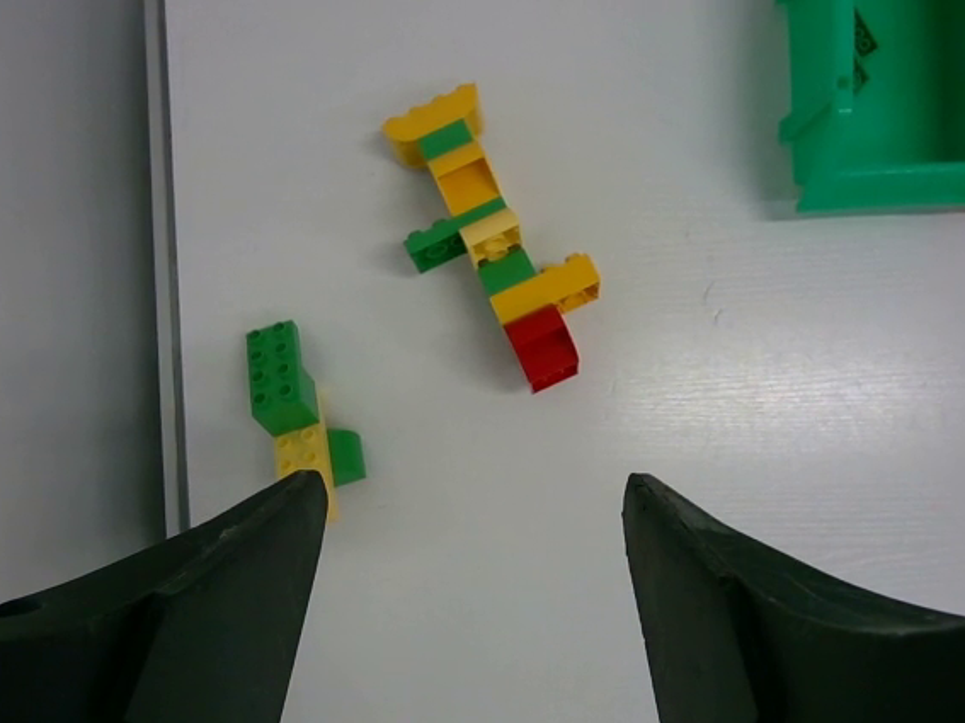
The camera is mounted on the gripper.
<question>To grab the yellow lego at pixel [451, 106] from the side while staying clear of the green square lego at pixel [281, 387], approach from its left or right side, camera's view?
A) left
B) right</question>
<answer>B) right</answer>
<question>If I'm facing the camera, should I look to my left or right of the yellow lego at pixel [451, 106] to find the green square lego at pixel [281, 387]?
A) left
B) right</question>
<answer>B) right</answer>
